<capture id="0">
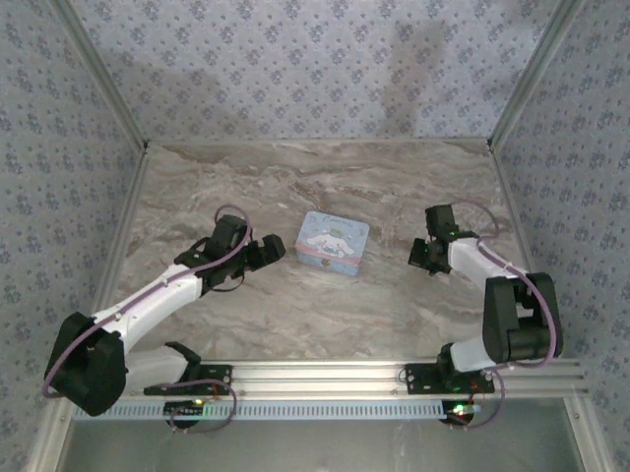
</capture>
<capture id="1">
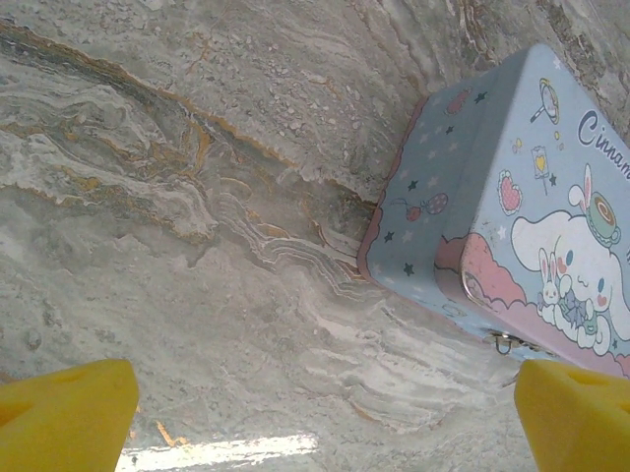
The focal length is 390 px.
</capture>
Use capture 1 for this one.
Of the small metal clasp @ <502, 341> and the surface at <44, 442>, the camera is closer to the surface at <44, 442>.
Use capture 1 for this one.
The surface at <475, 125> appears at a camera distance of 18.0 cm.
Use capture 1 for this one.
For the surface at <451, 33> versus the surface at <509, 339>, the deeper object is the surface at <451, 33>.
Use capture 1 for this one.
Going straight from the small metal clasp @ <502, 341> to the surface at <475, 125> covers 11.6 cm.
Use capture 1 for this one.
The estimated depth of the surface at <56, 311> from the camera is 14.5 cm.
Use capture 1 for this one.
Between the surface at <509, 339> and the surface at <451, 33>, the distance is 19.9 cm.
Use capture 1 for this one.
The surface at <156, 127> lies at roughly 16.3 cm from the camera.
